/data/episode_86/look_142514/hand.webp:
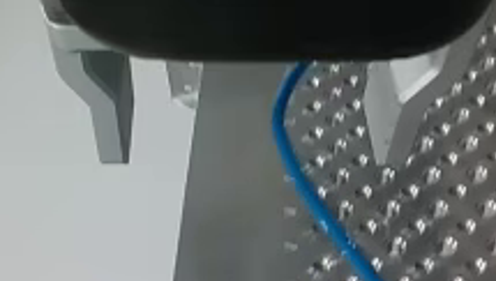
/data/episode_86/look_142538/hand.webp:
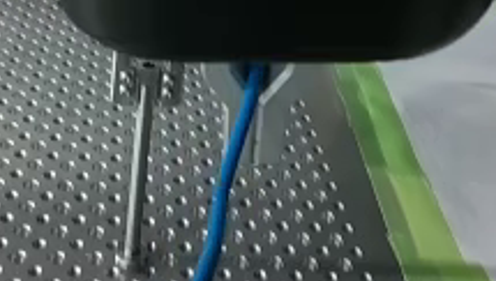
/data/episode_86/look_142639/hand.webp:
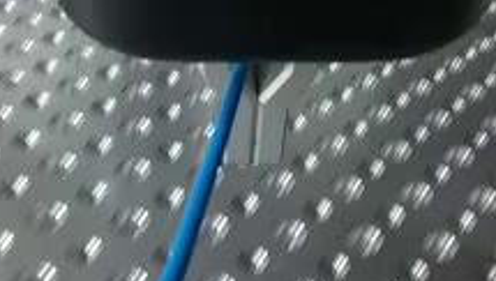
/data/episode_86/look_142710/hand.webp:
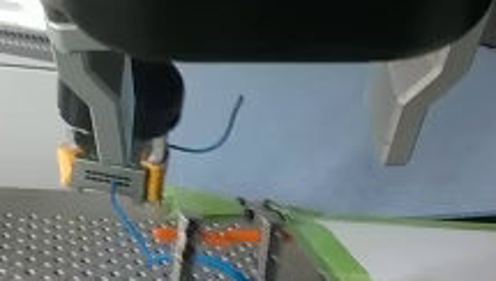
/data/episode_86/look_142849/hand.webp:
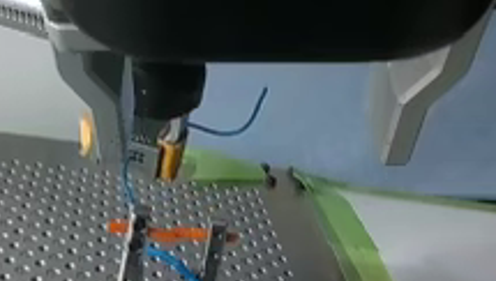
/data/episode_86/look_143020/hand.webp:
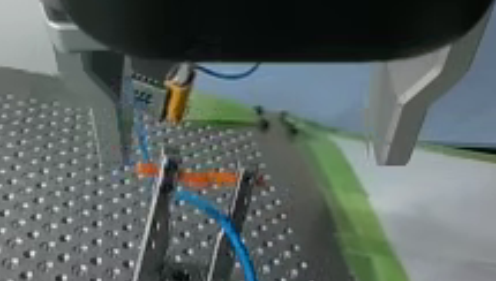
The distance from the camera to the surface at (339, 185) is 24 inches.
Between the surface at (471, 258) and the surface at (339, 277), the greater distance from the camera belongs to the surface at (471, 258).
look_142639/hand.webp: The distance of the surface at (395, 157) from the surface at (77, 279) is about 4 inches.
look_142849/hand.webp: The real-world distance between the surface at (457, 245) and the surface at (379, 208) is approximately 3 inches.
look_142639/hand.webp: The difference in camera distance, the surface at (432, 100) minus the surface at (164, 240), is 3 inches.
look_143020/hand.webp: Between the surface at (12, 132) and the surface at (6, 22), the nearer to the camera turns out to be the surface at (12, 132).
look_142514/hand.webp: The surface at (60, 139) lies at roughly 53 inches from the camera.
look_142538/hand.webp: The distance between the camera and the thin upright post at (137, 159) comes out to 13 inches.
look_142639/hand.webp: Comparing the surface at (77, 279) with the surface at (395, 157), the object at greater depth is the surface at (395, 157).
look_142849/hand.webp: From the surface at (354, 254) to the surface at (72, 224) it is 9 inches.
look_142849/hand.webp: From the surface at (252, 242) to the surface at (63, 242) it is 6 inches.
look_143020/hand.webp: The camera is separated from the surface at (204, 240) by 19 inches.
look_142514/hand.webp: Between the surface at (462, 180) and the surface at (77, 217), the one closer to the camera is the surface at (462, 180).
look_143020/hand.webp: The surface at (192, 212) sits 20 inches from the camera.
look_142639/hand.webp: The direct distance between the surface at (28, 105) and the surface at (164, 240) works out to 3 inches.
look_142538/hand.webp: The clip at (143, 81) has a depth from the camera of 12 inches.
